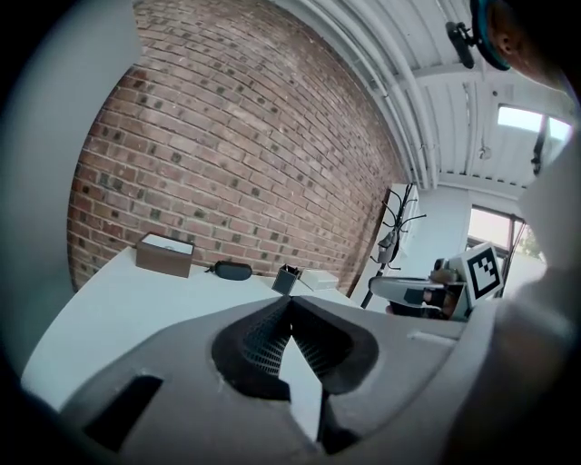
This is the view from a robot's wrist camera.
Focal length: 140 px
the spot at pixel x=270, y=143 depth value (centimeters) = 59.5
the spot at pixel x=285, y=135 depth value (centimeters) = 62.2
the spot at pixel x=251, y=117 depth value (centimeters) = 51.3
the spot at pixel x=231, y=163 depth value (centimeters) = 53.2
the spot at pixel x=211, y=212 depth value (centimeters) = 54.0
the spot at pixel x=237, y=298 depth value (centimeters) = 46.1
